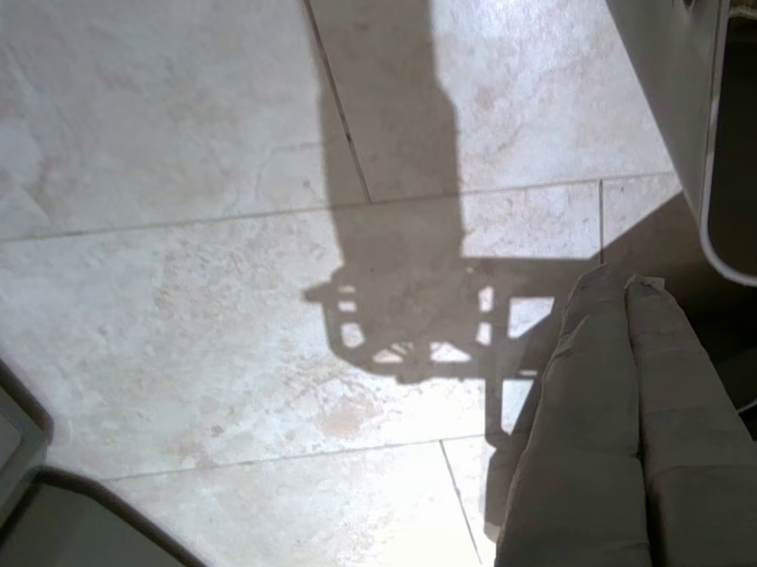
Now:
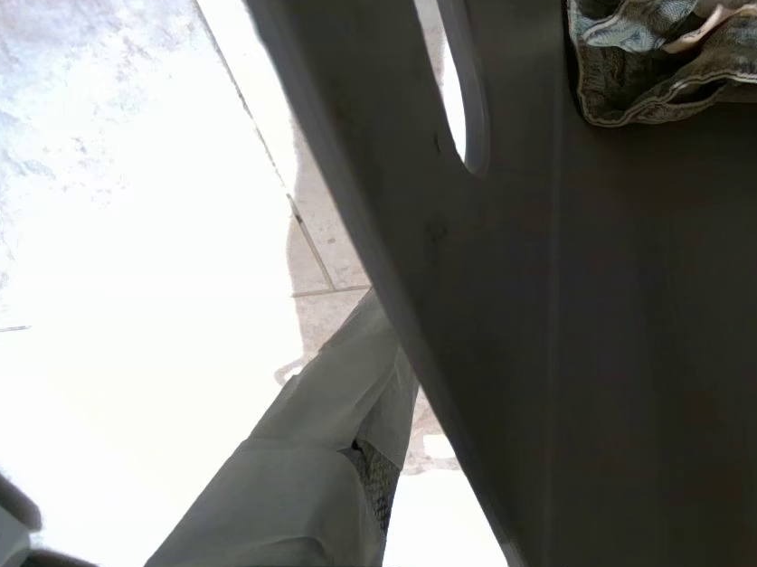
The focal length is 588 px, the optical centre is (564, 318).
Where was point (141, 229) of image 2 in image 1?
[208, 143]
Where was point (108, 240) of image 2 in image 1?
[176, 152]
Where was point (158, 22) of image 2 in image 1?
out of view
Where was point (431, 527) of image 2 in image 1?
[429, 432]
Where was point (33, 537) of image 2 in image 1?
[48, 451]
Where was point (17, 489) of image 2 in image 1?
[44, 400]
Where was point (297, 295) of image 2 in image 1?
[337, 207]
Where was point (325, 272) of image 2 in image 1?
[364, 186]
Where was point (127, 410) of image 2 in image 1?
[166, 317]
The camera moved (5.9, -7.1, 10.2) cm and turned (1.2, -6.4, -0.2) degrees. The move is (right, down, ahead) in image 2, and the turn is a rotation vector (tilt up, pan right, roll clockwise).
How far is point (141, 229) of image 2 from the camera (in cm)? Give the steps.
Match in image 1: (208, 143)
Lens distortion: small
Without the rotation = (208, 143) rotated by (-1.2, 6.4, 0.2) degrees = (295, 165)
Parallax in x = 295 - 141 = 154 px
Pixels from centre = 295 - 564 = -269 px
Depth = (focal length · move right - pixels from centre · move ahead) / parallax = (588 · 5.9 - (-269) · 10.2) / 154 = (3469.2 - (-2743.8)) / 154 = 6213 / 154 = 40.3 cm
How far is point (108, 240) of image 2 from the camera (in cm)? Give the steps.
Match in image 1: (176, 152)
Lens distortion: small
Without the rotation = (176, 152) rotated by (-1.2, 6.4, 0.2) degrees = (266, 174)
Parallax in x = 266 - 108 = 158 px
Pixels from centre = 266 - 564 = -298 px
Depth = (focal length · move right - pixels from centre · move ahead) / parallax = (588 · 5.9 - (-298) · 10.2) / 158 = (3469.2 - (-3039.6)) / 158 = 6508.8 / 158 = 41.2 cm
